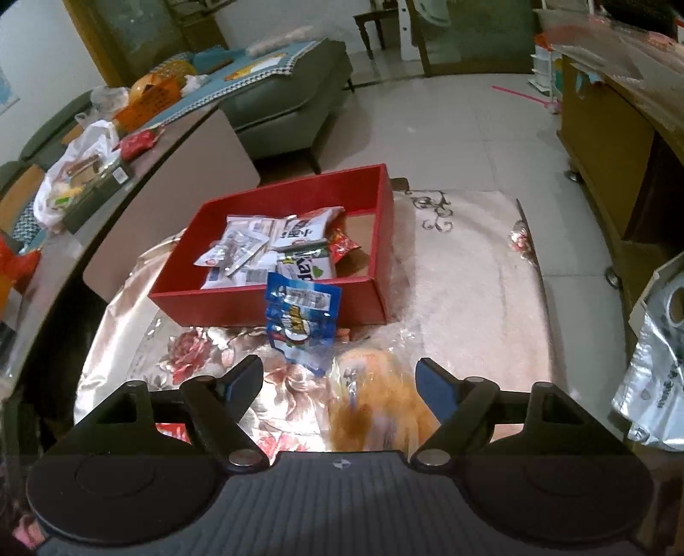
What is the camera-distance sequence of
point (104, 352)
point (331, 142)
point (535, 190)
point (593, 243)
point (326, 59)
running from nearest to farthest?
point (104, 352), point (593, 243), point (535, 190), point (326, 59), point (331, 142)

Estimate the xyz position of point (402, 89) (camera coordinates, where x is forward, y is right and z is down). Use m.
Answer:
(1.338, 0.303, -0.999)

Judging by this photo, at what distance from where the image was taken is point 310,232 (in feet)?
1.113

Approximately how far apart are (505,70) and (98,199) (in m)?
1.808

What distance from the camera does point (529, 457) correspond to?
0.050 m

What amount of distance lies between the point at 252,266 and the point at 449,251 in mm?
220

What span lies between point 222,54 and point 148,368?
1727 millimetres

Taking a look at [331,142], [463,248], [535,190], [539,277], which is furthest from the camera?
[331,142]

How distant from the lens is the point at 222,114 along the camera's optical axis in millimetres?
708

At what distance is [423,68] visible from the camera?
1361mm

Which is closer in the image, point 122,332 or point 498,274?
point 498,274

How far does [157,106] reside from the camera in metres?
0.916

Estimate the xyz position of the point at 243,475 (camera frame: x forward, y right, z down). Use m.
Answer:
(0.050, -0.018, 0.034)

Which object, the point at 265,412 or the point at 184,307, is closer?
the point at 265,412

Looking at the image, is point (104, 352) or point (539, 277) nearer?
point (539, 277)

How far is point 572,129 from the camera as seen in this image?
523 mm

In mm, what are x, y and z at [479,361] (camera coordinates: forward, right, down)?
(248, 117, 60)

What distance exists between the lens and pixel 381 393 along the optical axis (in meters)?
0.224

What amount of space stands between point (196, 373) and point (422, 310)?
0.836 feet

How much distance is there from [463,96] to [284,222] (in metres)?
1.214

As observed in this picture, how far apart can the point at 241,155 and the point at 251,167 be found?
5.5 centimetres

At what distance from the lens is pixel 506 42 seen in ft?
3.587

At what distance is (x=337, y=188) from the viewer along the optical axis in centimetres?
39.4
